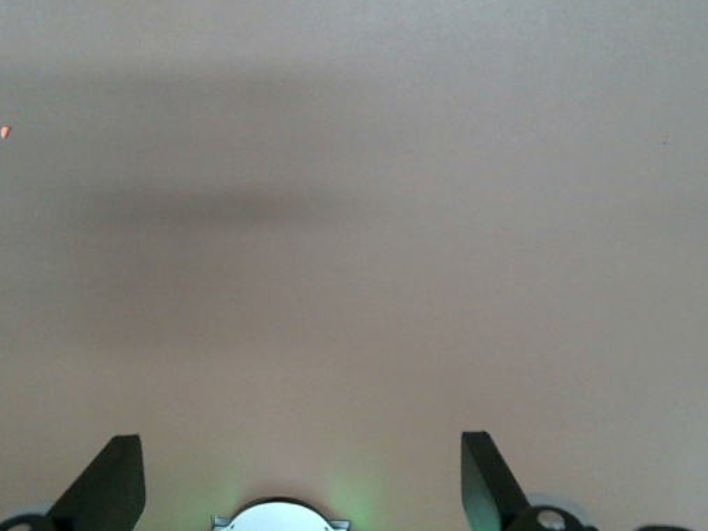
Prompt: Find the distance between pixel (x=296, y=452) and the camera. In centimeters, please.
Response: 69.7

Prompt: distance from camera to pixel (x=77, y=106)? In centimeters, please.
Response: 50.9

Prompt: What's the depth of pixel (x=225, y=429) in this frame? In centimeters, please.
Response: 67.8

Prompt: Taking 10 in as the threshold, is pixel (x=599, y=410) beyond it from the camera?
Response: Yes

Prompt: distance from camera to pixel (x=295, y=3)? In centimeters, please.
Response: 47.8

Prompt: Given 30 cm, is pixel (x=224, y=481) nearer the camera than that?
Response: No

